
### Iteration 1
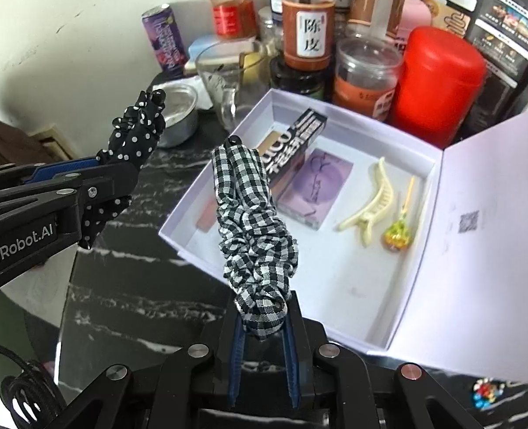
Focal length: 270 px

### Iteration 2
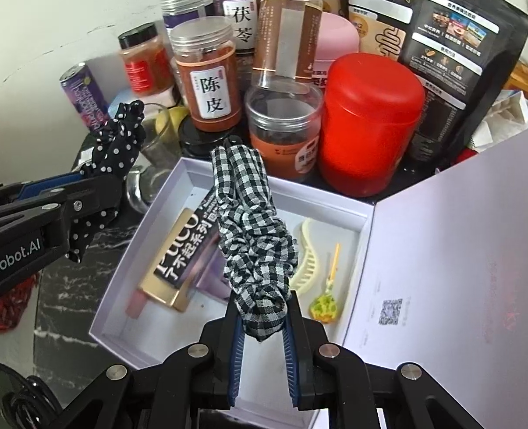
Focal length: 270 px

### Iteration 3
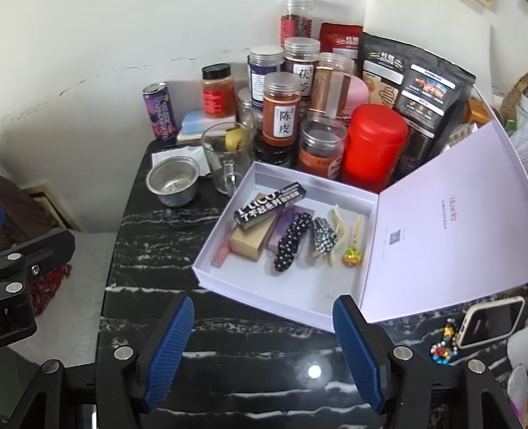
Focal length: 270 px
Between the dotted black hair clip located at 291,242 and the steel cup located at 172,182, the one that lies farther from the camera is the steel cup.
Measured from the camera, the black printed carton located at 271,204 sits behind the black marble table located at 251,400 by 5 inches.
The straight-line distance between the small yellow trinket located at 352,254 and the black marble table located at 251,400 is 10 inches.
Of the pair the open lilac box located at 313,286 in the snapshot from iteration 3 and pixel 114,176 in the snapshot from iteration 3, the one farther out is pixel 114,176 in the snapshot from iteration 3.
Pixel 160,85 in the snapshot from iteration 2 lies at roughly 14 inches from the camera.
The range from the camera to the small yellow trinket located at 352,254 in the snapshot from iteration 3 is 15 inches.
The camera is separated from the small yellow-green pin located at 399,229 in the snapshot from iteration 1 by 10 inches.
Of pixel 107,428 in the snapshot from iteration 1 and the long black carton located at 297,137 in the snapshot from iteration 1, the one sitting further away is the long black carton located at 297,137 in the snapshot from iteration 1.
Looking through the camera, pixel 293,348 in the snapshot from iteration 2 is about 3 inches away.
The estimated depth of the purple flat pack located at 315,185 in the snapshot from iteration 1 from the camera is 11 inches.
